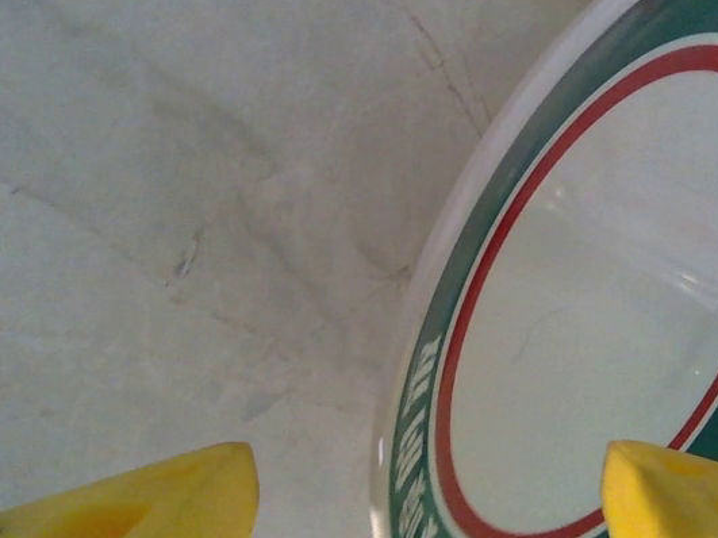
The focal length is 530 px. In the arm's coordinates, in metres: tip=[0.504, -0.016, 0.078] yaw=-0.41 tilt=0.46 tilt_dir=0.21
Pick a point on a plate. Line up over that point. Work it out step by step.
Plate: at (624, 266)
Spot straight below the gripper: (353, 367)
Offset right in the image ≈ 0.082 m
Offset up in the image ≈ 0.022 m
Image right, in the arm's axes = (cos(yaw), sin(yaw)) = (cos(-0.41), sin(-0.41)) = (0.917, -0.399)
Image up, in the arm's axes = (-sin(yaw), cos(yaw)) = (0.399, 0.917)
Move = offset right × image right + offset up × image up = 0.082 × (0.917, -0.399) + 0.022 × (0.399, 0.917) = (0.084, -0.013) m
Goal = tip + move = (0.504, -0.016) + (0.084, -0.013) = (0.588, -0.029) m
Distance to move = √(0.084² + (-0.013)²) = 0.085 m
Lined up before moving (within 0.02 m)? 0.085 ≥ 0.02, so no
